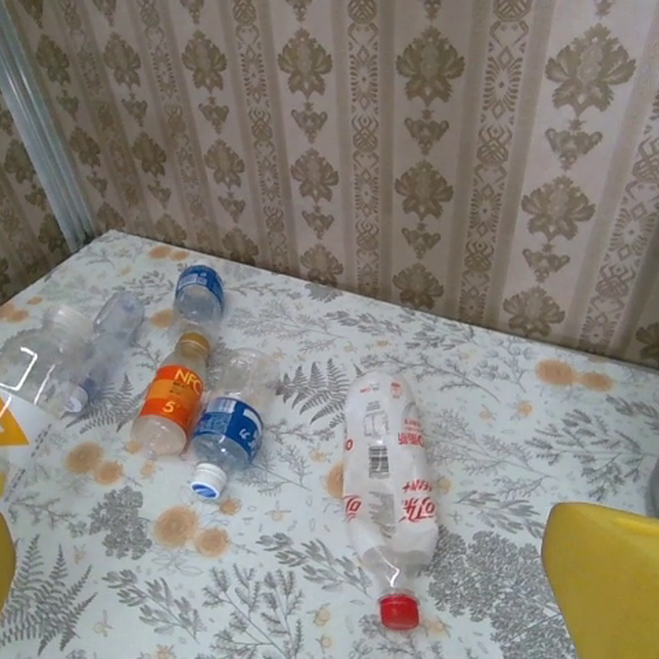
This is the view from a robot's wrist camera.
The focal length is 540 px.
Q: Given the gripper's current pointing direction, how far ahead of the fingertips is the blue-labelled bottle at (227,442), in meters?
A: Only counting the approach direction, the blue-labelled bottle at (227,442) is forward of the fingertip plane by 0.353 m.
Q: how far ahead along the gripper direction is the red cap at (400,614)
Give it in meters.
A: To be level with the red cap at (400,614), the gripper must still advance 0.203 m.
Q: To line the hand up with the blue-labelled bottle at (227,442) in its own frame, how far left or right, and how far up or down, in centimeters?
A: The in-plane displacement from the gripper axis to the blue-labelled bottle at (227,442) amounts to 4.1 cm left and 24.6 cm down.
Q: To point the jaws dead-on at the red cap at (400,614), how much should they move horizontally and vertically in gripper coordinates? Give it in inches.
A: The in-plane displacement from the gripper axis to the red cap at (400,614) amounts to 3.8 in right and 11.6 in down.
